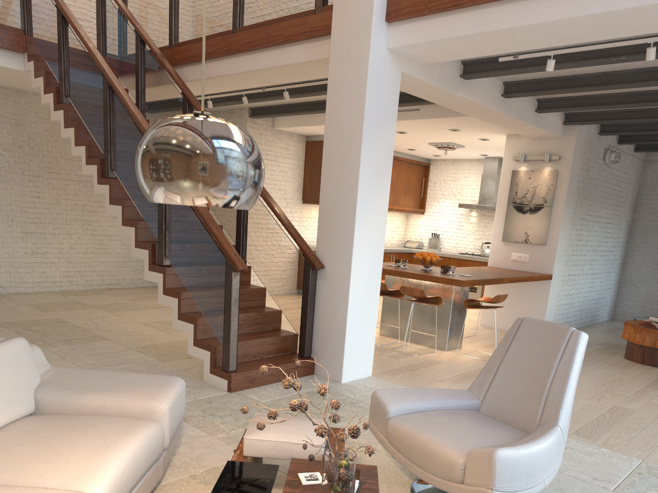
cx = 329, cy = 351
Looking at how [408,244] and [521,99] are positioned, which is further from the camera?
[408,244]

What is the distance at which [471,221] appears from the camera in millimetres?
11547

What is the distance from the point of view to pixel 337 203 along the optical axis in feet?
16.1

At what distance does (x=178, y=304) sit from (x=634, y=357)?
5548 millimetres

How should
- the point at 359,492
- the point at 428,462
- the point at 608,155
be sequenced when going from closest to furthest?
1. the point at 359,492
2. the point at 428,462
3. the point at 608,155

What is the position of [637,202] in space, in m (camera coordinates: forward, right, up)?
(9.98, 5.50, 2.65)

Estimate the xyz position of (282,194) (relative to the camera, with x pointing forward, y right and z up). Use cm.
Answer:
(975, -81, 272)

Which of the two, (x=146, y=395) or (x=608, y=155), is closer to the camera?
(x=146, y=395)

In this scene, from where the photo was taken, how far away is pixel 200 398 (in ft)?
14.6

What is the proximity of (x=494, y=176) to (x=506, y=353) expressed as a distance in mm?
8419

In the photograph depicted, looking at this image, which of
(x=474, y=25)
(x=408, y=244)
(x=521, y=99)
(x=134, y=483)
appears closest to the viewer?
(x=134, y=483)

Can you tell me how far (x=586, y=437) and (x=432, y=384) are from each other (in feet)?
4.88

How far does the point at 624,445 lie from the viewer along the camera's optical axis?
4.17 meters

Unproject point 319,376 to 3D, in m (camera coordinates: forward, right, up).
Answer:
(5.32, -0.09, -0.24)

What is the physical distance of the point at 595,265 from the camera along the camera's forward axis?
9.14 meters

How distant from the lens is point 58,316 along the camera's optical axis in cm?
704

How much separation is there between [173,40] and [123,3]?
0.87 metres

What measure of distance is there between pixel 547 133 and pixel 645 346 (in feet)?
9.87

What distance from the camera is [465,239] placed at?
11.7 m

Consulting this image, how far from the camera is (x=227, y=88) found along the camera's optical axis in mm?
6661

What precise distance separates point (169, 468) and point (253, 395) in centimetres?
146

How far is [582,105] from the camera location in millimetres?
6462

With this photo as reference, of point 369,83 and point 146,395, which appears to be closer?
point 146,395
